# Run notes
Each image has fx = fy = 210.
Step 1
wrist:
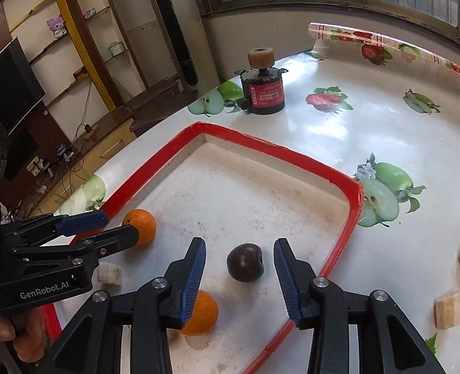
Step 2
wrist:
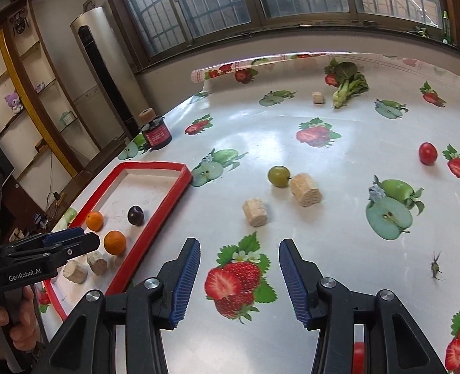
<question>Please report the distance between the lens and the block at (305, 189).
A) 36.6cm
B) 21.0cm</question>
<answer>B)</answer>
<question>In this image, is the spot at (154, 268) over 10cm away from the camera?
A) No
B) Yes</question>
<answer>B)</answer>
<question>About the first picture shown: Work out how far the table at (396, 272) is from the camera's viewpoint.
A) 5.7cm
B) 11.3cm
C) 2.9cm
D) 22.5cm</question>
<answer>B)</answer>
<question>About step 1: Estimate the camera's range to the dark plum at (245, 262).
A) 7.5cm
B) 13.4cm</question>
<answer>B)</answer>
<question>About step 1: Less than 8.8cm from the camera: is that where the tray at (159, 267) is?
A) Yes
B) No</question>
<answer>B)</answer>
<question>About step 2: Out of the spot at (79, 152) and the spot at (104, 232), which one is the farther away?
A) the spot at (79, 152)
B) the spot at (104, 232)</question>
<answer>A)</answer>
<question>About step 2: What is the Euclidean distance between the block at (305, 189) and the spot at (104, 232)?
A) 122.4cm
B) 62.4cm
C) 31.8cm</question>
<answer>C)</answer>
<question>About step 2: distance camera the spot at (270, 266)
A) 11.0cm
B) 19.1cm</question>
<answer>B)</answer>
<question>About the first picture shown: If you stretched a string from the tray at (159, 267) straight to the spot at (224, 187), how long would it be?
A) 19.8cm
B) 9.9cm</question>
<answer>B)</answer>
